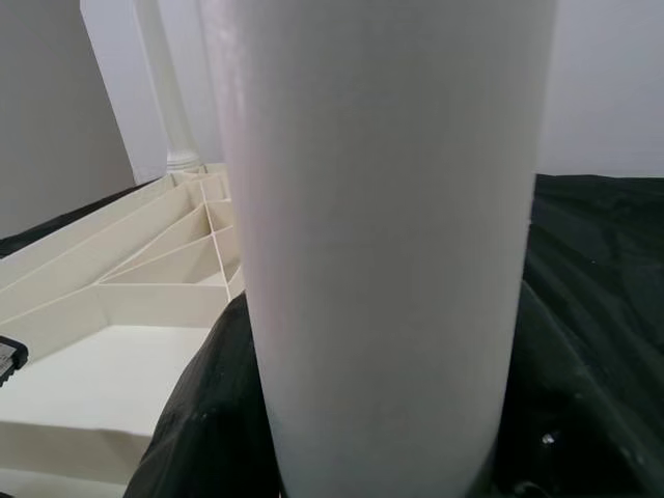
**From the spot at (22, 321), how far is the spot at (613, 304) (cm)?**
47.6 cm.

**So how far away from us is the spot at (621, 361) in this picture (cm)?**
29.3 cm.

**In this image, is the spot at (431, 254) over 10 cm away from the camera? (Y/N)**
N.

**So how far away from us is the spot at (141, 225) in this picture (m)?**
0.463 m.

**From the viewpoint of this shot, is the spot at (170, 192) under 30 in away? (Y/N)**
Y.

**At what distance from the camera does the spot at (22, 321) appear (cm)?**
30.3 cm.

